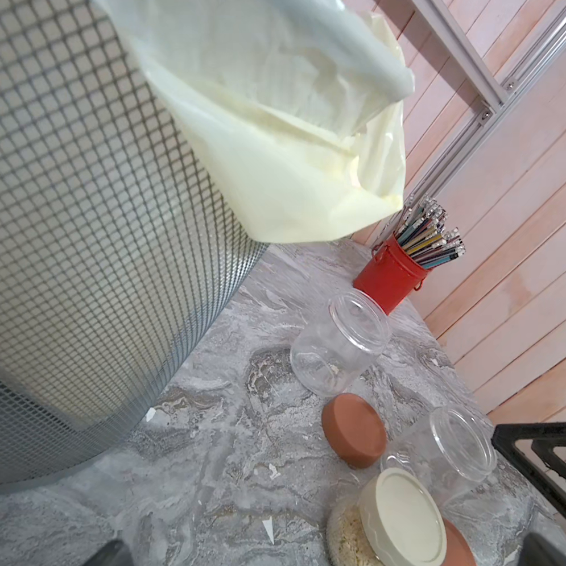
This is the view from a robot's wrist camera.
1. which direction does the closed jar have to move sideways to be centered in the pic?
Left.
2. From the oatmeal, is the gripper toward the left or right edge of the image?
Left.
